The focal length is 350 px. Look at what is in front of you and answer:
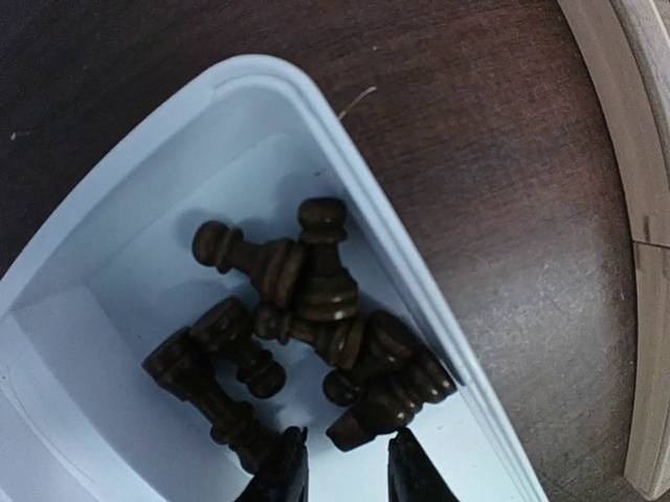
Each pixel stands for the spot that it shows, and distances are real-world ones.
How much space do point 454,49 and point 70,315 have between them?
0.430 feet

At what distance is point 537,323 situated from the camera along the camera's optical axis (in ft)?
0.341

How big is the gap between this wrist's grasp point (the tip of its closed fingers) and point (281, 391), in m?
0.025

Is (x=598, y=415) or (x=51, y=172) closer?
(x=51, y=172)

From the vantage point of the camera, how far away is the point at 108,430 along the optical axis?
6.6 cm

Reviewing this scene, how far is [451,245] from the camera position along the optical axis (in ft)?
0.318

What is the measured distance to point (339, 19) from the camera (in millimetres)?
83

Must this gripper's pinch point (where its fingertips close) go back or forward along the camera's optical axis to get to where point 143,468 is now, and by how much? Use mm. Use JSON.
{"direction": "back", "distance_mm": 24}

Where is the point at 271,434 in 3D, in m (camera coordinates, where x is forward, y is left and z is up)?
(0.093, 0.021, -0.051)

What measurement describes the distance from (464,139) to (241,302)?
7.5 centimetres

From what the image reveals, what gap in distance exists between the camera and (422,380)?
0.281 feet

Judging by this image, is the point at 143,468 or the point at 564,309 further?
the point at 564,309

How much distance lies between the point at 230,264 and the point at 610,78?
12.7cm

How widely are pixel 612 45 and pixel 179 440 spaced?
0.581 ft

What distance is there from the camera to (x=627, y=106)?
79 millimetres

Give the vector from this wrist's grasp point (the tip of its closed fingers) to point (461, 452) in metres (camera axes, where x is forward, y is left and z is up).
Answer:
(0.014, -0.040, -0.014)

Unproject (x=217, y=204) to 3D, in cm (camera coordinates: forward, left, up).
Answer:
(8.7, 3.3, 1.5)

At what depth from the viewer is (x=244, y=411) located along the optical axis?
0.286ft

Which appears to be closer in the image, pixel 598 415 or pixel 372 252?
pixel 372 252

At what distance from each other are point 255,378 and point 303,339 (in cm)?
1.7

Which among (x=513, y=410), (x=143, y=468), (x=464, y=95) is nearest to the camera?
(x=143, y=468)

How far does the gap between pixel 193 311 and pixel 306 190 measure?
45mm

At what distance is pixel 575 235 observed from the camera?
99 millimetres

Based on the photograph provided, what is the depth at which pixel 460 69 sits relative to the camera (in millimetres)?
88

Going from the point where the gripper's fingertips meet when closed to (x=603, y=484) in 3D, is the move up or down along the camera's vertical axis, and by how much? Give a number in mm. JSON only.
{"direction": "down", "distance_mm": 67}

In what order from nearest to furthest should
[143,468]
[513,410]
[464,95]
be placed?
[143,468] < [464,95] < [513,410]

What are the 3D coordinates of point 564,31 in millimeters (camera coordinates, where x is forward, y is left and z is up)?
(86, -74, 78)
